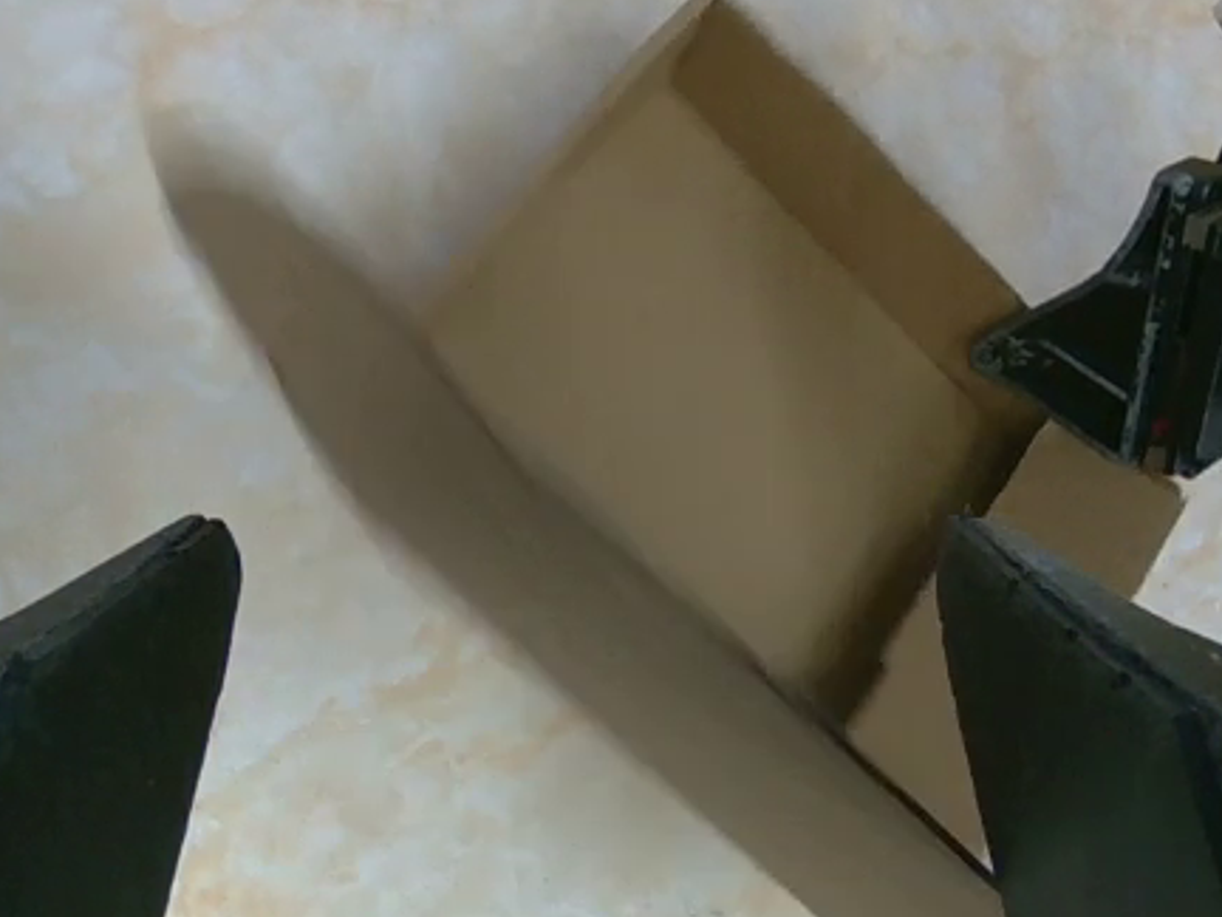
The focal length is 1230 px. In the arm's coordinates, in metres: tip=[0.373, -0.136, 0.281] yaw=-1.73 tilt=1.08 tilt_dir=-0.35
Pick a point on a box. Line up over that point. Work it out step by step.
Box: pixel (717, 312)
Spot straight below the gripper: (300, 587)
Offset right in the picture ≈ 0.147 m
Offset up in the picture ≈ 0.104 m
Picture right, in the arm's axes = (cos(yaw), sin(yaw)) = (cos(-1.73), sin(-1.73)) = (-0.159, -0.987)
Picture up, in the arm's axes = (-sin(yaw), cos(yaw)) = (0.987, -0.159)
Move = offset right × picture right + offset up × picture up = 0.147 × (-0.159, -0.987) + 0.104 × (0.987, -0.159) = (0.079, -0.162) m
Target = tip + move = (0.373, -0.136) + (0.079, -0.162) = (0.452, -0.298) m
Length of the move = √(0.079² + (-0.162)²) = 0.180 m
Already lined up (within 0.02 m)? 0.180 ≥ 0.02, so no
